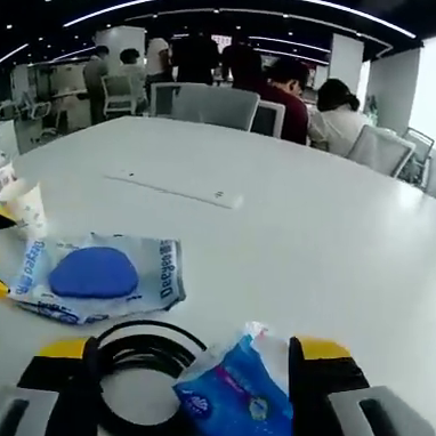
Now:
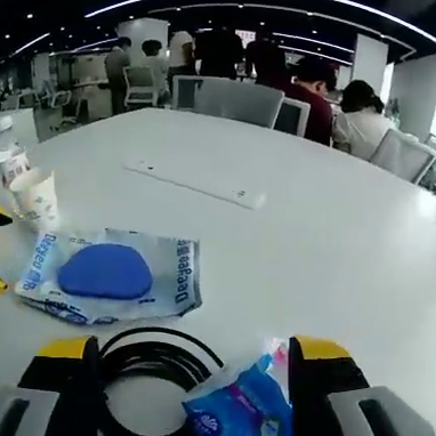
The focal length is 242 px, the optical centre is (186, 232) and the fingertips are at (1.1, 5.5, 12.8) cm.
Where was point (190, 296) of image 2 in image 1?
[174, 291]
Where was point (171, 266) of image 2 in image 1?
[155, 264]
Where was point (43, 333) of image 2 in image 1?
[38, 334]
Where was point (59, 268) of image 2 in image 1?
[50, 273]
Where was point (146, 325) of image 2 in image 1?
[135, 319]
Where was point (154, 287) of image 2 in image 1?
[140, 284]
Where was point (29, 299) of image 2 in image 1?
[22, 302]
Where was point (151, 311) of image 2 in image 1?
[138, 306]
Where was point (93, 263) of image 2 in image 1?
[81, 265]
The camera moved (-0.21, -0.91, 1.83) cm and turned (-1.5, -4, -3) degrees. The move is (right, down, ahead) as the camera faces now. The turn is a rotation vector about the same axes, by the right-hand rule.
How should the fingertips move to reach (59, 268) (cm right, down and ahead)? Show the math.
Match in image 1: (50, 273)
Lens distortion: too large to triangulate
Depth by eye ≈ 26.8 cm
Right of the camera ≈ -15.8 cm
Down from the camera ≈ 4.5 cm
From the fingertips = (right, down, depth) − fingertips = (-15.8, 4.5, 26.8) − (1.1, 5.5, 12.8) = (-16.9, -1.0, 14.0) cm
Would closing now pinch that exact spot? no
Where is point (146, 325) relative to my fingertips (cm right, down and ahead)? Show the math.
Match in image 1: (135, 319)
Lens distortion: small
With the camera's turn undone = (135, 319) rotated by (1.5, 4, 3) degrees = (149, 309)
Shift in y = 309 − 325 = -16 px
Pixels from centre = 309 − 232 = 77 px
Depth = (focal length × move down − pixels from centre × move ahead) / shift = (242 × (-0.91) − 77 × 1.83) / (-16) = (-220.22 − 140.91) / (-16) = -361.13 / (-16) = 22.6 cm
Right of the camera ≈ -4.0 cm
Down from the camera ≈ 9.3 cm
From the fingertips = (right, down, depth) − fingertips = (-4.0, 9.3, 22.6) − (1.1, 5.5, 12.8) = (-5.1, 3.8, 9.8) cm
Would closing now pinch that exact spot? no
